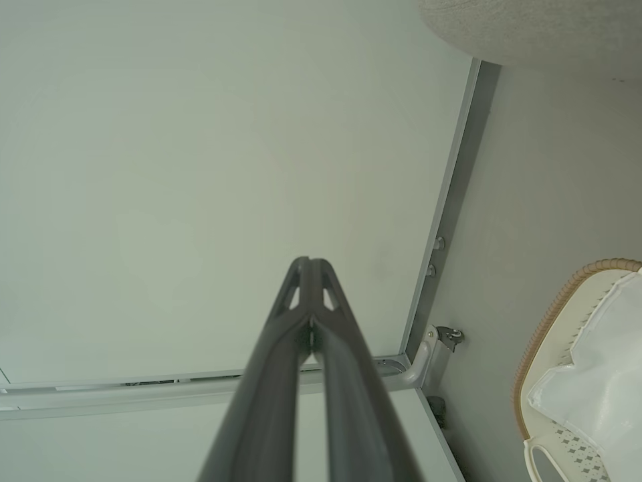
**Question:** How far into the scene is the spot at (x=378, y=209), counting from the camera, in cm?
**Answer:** Approximately 82.2cm.

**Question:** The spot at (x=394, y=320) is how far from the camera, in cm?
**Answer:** 103.4cm, roughly.

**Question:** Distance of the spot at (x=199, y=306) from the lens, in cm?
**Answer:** 85.2cm or so.

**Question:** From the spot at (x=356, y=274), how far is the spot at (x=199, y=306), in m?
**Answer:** Roughly 0.432m in a straight line.

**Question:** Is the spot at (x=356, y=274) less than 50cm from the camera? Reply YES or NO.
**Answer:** NO

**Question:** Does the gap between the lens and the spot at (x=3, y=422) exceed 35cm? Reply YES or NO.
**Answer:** YES

